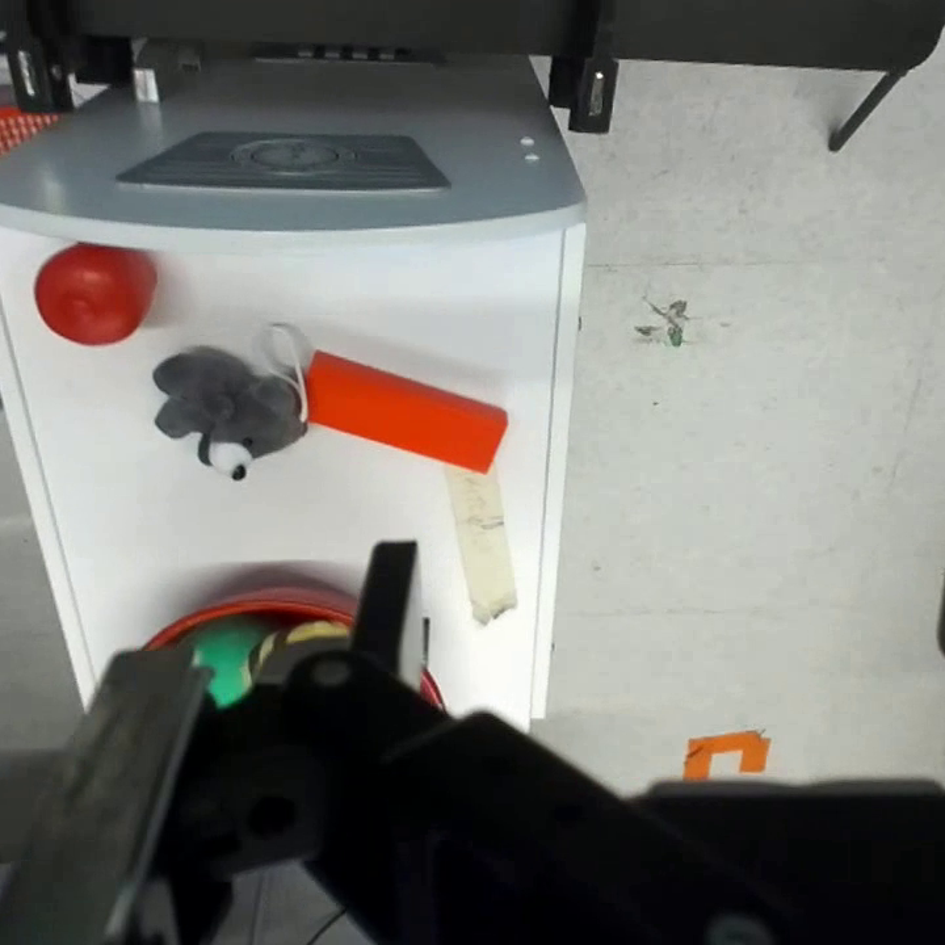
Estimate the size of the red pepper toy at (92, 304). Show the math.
Actual size ≈ 3.9 cm
Edges: (87, 346), (101, 246)
Apparent size = sqrt((101 - 87)^2 + (346 - 246)^2) = 101 px
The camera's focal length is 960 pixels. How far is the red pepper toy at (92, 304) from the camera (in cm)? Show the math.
Depth = focal length * actual size / apparent size = 960 * 3.9 / 101 = 37.1 cm
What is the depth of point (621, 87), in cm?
113.0
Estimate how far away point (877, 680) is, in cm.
166.8
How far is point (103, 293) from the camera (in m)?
0.36
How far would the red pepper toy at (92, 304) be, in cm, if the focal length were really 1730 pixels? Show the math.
Depth = focal length * actual size / apparent size = 1730 * 3.9 / 101 = 66.8 cm
